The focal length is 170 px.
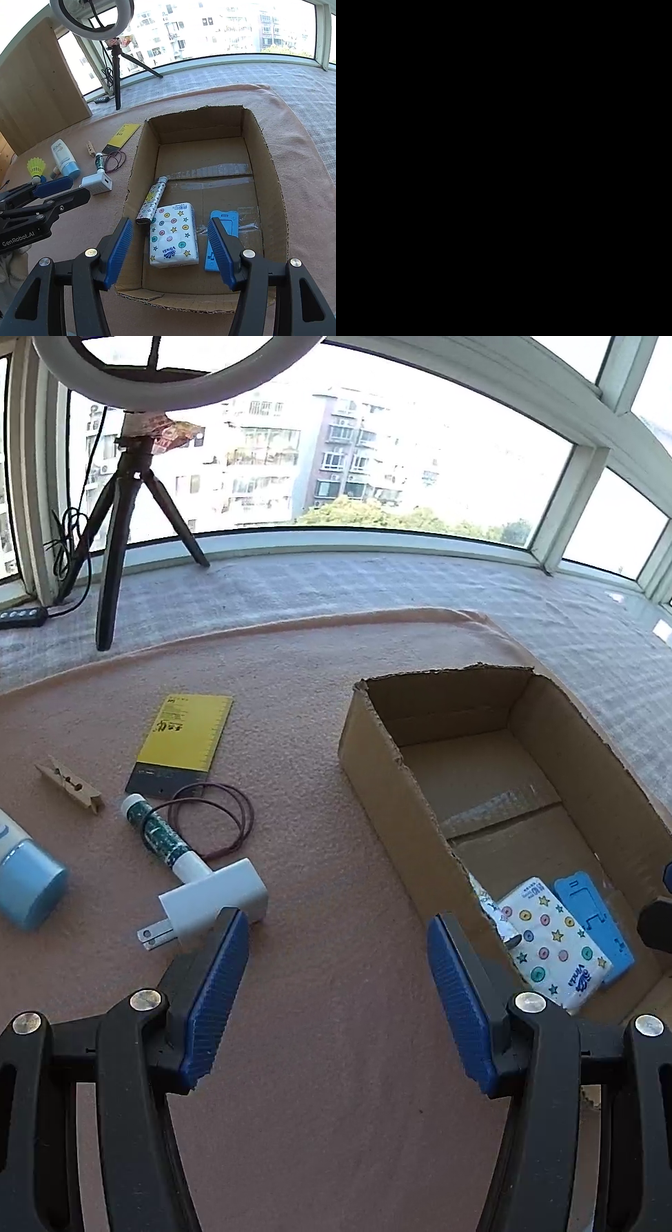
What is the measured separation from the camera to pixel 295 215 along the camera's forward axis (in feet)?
0.573

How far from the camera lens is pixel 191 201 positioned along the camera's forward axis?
23.2 cm

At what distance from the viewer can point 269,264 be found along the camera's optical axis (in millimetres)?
62

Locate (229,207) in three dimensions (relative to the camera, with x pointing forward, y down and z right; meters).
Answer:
(0.210, 0.053, 0.083)

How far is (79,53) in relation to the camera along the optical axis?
43.4 centimetres

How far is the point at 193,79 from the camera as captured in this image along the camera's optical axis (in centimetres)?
45.3

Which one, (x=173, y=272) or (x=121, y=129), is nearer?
(x=173, y=272)

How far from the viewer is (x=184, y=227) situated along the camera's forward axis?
18.0 cm

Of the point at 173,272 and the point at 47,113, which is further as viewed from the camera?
the point at 47,113

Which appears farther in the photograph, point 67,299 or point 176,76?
point 176,76

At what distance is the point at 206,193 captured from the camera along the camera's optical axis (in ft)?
0.761

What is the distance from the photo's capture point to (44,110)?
46.3cm

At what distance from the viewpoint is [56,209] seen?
13.1 centimetres

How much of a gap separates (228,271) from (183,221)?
124mm

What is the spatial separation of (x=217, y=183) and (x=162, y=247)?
12.1 centimetres

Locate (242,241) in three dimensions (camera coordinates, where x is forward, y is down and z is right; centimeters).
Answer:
(17.6, 8.8, 9.2)

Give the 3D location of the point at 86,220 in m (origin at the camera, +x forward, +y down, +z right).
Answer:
(0.266, 0.093, -0.147)

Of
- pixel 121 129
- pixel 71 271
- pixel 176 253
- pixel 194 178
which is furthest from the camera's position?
pixel 121 129

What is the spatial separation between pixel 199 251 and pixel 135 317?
0.132 m

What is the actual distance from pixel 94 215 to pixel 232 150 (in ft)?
0.866

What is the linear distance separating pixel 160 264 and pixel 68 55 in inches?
27.15

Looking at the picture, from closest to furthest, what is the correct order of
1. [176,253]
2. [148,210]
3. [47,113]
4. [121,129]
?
1. [176,253]
2. [148,210]
3. [121,129]
4. [47,113]

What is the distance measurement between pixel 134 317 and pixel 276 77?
64.7 cm
